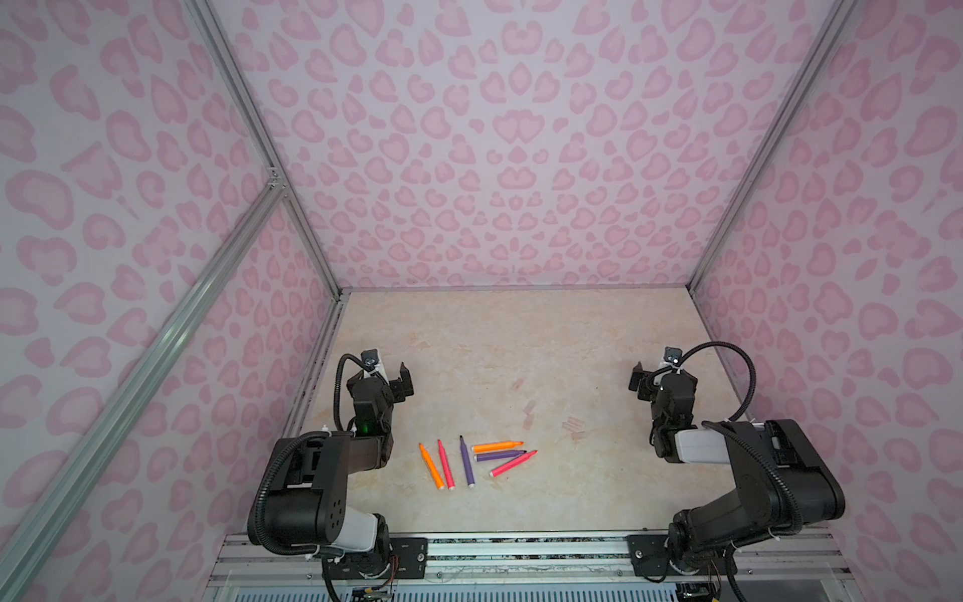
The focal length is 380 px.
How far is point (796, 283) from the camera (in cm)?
86.4
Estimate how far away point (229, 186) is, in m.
0.80
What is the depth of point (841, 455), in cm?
75.6
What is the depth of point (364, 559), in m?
0.68
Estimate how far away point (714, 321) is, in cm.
117.1
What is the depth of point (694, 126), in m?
0.89
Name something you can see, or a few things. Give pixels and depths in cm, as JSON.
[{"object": "aluminium base rail", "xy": [584, 559], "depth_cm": 76.2}, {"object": "diagonal aluminium frame bar", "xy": [134, 395], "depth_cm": 54.8}]
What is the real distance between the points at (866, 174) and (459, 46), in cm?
82.4
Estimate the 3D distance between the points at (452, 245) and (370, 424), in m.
0.61
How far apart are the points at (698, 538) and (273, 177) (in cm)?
117.2
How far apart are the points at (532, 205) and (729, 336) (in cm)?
69.6
